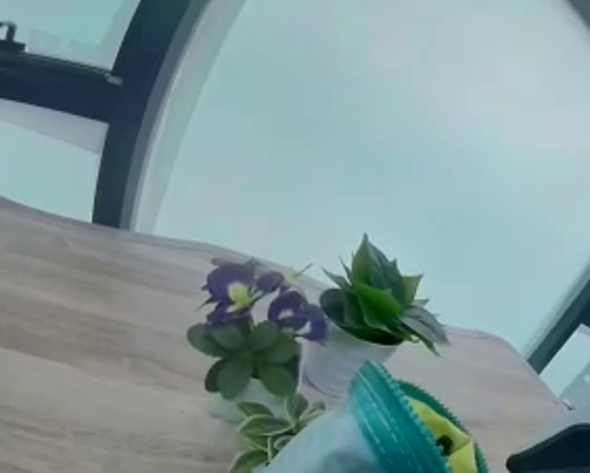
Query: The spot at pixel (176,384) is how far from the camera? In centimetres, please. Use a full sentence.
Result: The z-distance from the camera to the spot at pixel (176,384) is 30.8 cm.
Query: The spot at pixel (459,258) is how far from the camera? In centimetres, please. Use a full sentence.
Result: The z-distance from the camera to the spot at pixel (459,258) is 99.1 cm.
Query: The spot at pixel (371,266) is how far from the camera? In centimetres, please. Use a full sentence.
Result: The z-distance from the camera to the spot at pixel (371,266) is 35.0 cm.
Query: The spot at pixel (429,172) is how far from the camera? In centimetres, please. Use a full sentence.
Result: The z-distance from the camera to the spot at pixel (429,172) is 90.2 cm.
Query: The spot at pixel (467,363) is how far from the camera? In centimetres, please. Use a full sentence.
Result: The z-distance from the camera to the spot at pixel (467,363) is 50.2 cm.
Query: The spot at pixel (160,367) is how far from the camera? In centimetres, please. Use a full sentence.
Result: The z-distance from the camera to the spot at pixel (160,367) is 32.4 cm.
